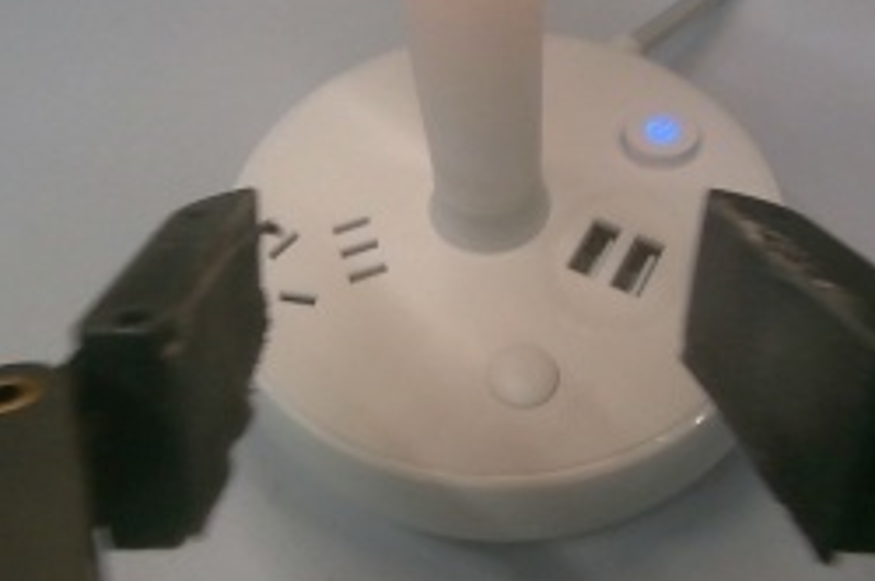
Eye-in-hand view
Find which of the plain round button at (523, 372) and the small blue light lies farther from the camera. The small blue light
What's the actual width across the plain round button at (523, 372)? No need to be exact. 12 millimetres
